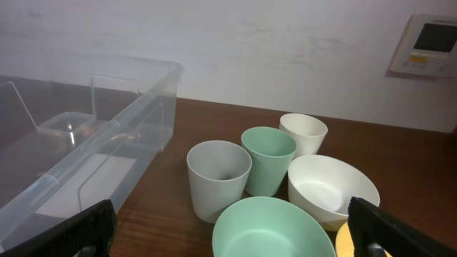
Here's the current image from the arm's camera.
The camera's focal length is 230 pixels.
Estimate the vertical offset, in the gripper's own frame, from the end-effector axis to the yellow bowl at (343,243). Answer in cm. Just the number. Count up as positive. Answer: -13.3
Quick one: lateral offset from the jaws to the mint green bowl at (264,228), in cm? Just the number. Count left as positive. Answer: -4.5
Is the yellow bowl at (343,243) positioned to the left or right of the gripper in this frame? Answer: right
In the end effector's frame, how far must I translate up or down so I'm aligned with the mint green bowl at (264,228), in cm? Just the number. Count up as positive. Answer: -15.4
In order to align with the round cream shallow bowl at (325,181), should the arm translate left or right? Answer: right
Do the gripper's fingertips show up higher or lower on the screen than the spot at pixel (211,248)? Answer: Higher.
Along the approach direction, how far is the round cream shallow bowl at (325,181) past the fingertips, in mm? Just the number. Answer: 227
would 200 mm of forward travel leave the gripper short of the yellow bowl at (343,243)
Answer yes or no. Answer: No.
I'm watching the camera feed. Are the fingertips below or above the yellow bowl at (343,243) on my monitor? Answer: Above.
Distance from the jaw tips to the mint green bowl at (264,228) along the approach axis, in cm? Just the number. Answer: 13.1
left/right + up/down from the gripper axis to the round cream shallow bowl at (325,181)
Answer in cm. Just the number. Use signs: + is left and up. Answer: (-15.6, -15.9)
